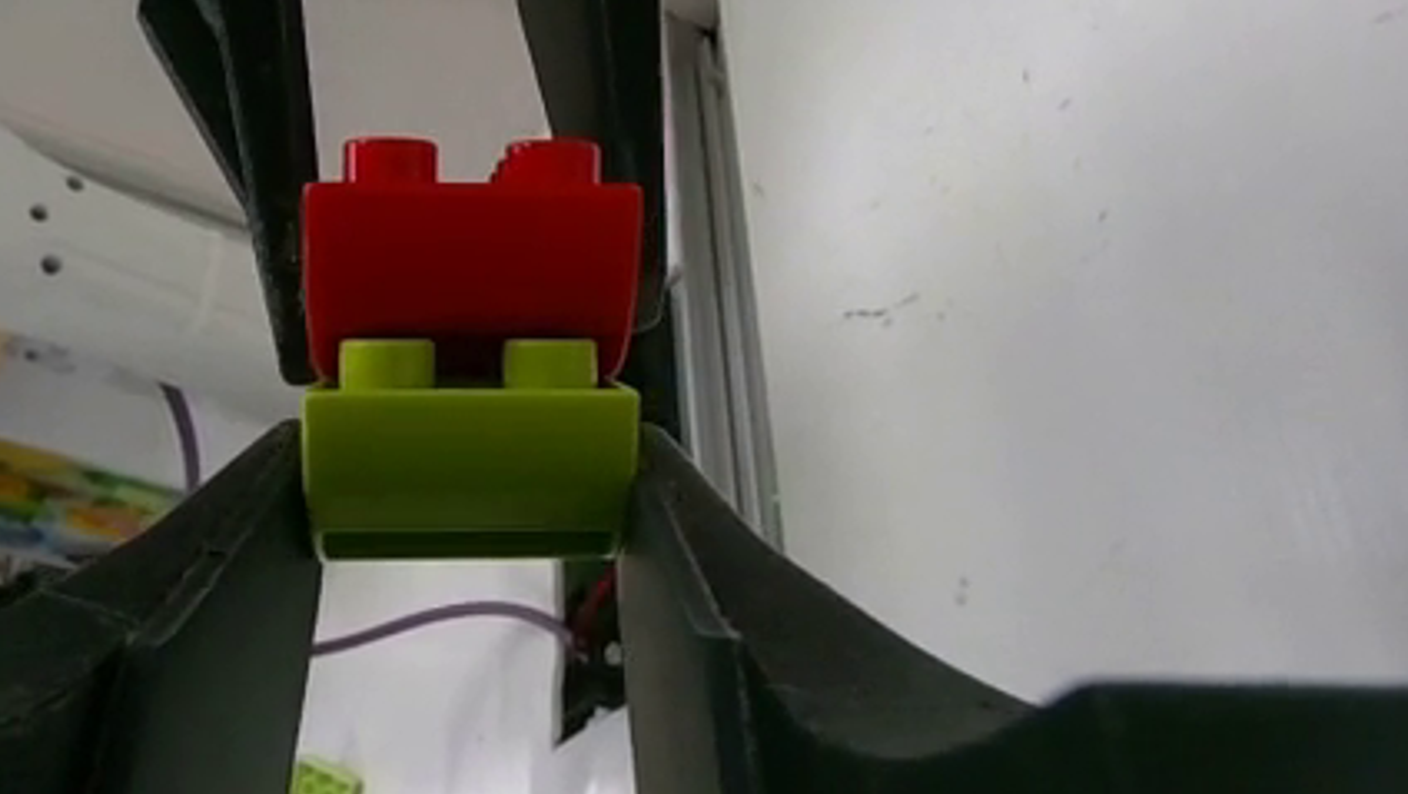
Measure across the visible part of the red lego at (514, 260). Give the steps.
Actual size ≈ 3.2 cm
Edge pixels: (302, 257), (634, 262)
Size in the image = √((634 - 302)² + (262 - 257)²) = 332 px
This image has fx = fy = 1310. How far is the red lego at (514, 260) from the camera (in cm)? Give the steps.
Depth = focal length × actual size / size in the image = 1310 × 3.2 / 332 = 12.6 cm
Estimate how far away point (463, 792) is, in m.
0.682
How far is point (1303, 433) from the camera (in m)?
0.343
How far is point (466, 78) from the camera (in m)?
0.825
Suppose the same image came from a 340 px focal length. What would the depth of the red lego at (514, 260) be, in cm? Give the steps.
Depth = focal length × actual size / size in the image = 340 × 3.2 / 332 = 3.3 cm
